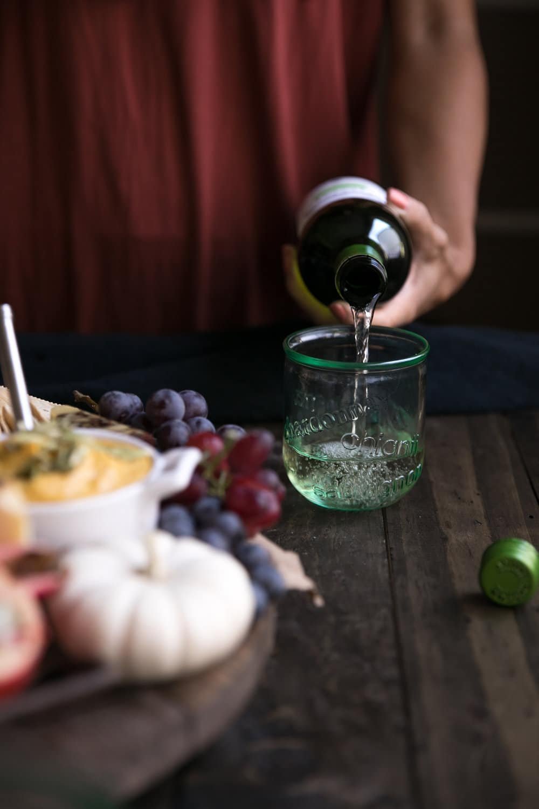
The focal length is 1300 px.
The grape @ (253, 504): how long? In millimeters, please. A rough figure will do.
approx. 29 mm

The white pumpkin @ (153, 607) or the green bottle @ (350, 244): which one is nearer the camera?
the white pumpkin

What's the minimum gripper opening that fits around the grape @ (253, 504)? In millimeters, please. A rough figure will do.
approx. 19 mm

how wide would u say the embossed glass jar @ (354, 417) is
In millimeters, please. A rough figure will do.
approx. 83 mm

Would you say the green bottle @ (350, 244) is wider than 180 mm? Return a boolean.
false

In this image, is the white pumpkin @ (153, 607) narrower than 190 mm? Return a boolean.
true

How far does the camera sit from the grape @ (253, 504)? In millimeters, please. A rough figure will do.
approx. 640 mm

